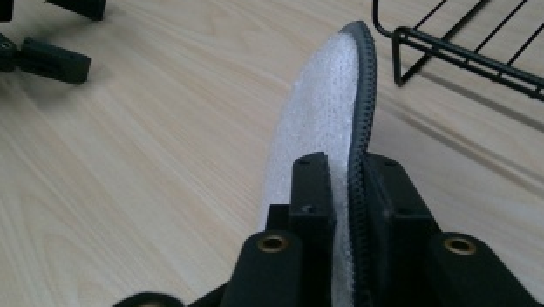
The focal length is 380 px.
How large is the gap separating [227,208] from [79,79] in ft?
0.549

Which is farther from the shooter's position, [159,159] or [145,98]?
[145,98]

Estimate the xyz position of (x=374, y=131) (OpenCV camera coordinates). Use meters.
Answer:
(0.057, -0.012, 0.206)

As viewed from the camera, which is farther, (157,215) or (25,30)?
(25,30)

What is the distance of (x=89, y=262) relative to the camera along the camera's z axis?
205 millimetres

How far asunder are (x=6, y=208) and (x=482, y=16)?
323mm

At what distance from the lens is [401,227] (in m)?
0.069

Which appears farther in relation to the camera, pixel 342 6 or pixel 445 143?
pixel 342 6

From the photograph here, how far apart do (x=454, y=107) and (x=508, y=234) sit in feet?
0.249

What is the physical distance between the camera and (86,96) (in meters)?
0.288

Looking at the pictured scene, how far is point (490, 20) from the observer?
23.4cm

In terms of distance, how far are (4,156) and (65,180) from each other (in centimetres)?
6.3

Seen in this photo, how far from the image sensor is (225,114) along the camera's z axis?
0.794ft

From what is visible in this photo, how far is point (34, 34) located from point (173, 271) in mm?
289

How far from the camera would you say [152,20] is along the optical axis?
1.074 ft

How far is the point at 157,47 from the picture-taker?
0.301 meters

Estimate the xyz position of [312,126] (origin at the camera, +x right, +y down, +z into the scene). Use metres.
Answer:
(0.015, -0.009, 0.131)

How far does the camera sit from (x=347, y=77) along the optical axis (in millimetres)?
122

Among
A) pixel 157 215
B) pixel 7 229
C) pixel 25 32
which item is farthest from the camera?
pixel 25 32

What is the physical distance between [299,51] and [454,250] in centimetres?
21.4

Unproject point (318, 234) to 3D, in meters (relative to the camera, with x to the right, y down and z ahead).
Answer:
(0.009, 0.016, 0.073)

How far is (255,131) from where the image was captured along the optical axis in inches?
8.96

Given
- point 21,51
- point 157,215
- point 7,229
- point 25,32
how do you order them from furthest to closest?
point 25,32 > point 21,51 > point 7,229 > point 157,215
